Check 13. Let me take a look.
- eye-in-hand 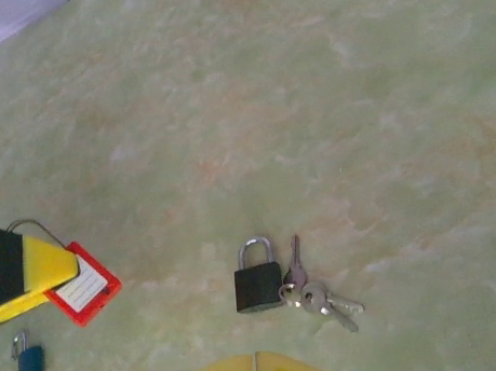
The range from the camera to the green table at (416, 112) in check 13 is 28.1 cm.
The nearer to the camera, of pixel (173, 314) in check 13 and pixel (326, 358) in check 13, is pixel (326, 358) in check 13.
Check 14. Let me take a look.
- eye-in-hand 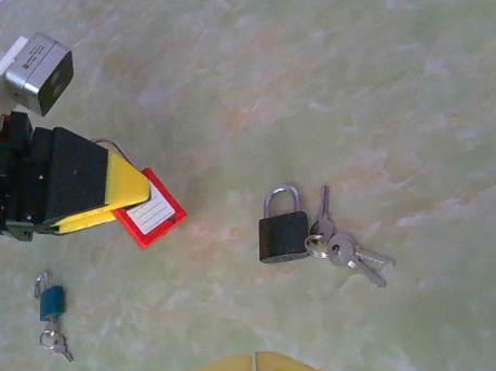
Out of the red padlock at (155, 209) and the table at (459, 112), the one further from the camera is the red padlock.
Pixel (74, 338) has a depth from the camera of 33.9 cm.
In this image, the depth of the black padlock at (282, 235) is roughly 26.2 cm.
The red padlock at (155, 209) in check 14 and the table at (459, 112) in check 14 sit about 20.2 cm from each other.
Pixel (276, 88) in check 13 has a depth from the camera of 35.1 cm.
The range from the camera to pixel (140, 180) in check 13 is 38.7 cm.
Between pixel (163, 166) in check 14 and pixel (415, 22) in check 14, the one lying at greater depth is pixel (163, 166) in check 14.
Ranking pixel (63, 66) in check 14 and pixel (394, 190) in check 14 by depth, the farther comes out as pixel (63, 66) in check 14.
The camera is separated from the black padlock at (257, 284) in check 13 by 27.1 cm.
